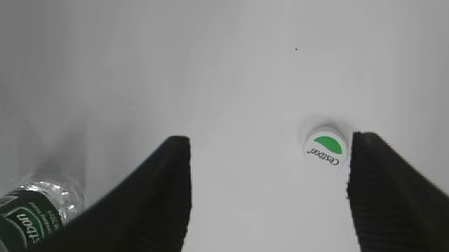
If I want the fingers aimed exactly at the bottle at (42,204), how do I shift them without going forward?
left by 16.9 cm, down by 14.7 cm
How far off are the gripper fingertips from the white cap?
19.0 cm
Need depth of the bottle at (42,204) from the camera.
32.2 cm
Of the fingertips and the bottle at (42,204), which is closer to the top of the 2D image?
the fingertips
